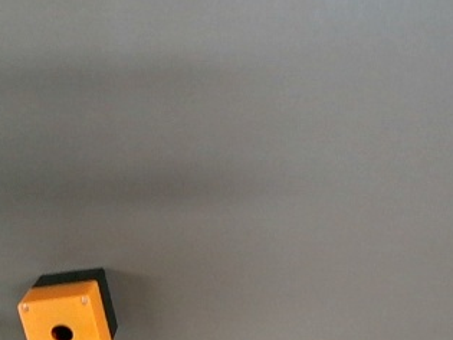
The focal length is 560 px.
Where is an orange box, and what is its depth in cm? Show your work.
Position in the image: (66, 311)
Endpoints: (23, 327), (114, 313)
Apparent span = √((114 - 23)² + (327 - 313)²) = 92 px
Real span ≈ 9.0 cm
Distance from the camera = focal length · real span / apparent span = 560 · 9.0 / 92 = 54.8 cm
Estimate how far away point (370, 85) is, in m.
0.552
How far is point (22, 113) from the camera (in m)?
0.546
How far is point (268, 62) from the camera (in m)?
0.541
